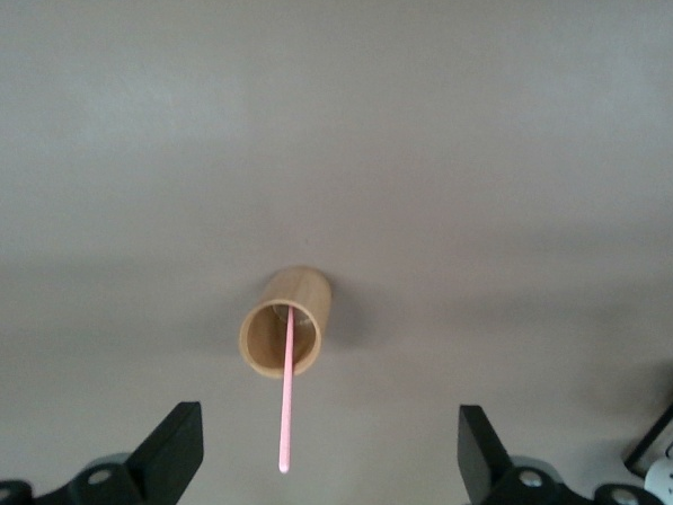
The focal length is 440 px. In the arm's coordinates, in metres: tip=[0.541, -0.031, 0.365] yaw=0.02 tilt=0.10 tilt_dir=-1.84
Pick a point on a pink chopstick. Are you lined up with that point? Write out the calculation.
Pink chopstick: pixel (284, 452)
Going straight down, the gripper lands at: (360, 240)
Error right in the picture ≈ -0.062 m
Error up in the picture ≈ -0.151 m
Picture right, in the arm's axes = (cos(yaw), sin(yaw)) = (cos(0.02), sin(0.02)) = (1.000, 0.020)
Picture up, in the arm's axes = (-sin(yaw), cos(yaw)) = (-0.020, 1.000)
Move = error right × picture right + error up × picture up = -0.062 × (1.000, 0.020) + (-0.151) × (-0.020, 1.000) = (-0.059, -0.152) m
Target = tip + move = (0.541, -0.031) + (-0.059, -0.152) = (0.482, -0.183) m
Distance to move = √((-0.059)² + (-0.152)²) = 0.163 m
Lined up (within 0.02 m)? 0.163 ≥ 0.02, so no
